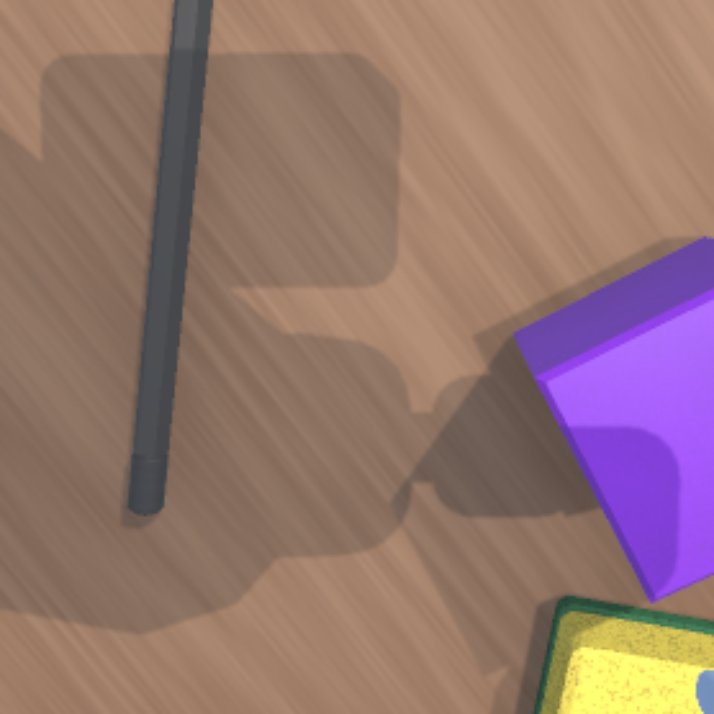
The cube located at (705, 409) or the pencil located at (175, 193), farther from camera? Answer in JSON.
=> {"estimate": "pencil"}
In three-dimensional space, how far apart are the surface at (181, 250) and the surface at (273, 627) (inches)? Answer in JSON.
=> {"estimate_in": 4}
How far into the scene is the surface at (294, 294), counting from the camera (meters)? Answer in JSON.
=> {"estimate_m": 0.18}
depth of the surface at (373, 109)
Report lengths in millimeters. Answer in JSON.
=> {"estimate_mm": 173}
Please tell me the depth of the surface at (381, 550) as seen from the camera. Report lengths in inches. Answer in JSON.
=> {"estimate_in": 8}
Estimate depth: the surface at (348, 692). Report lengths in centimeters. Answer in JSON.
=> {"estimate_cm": 20}
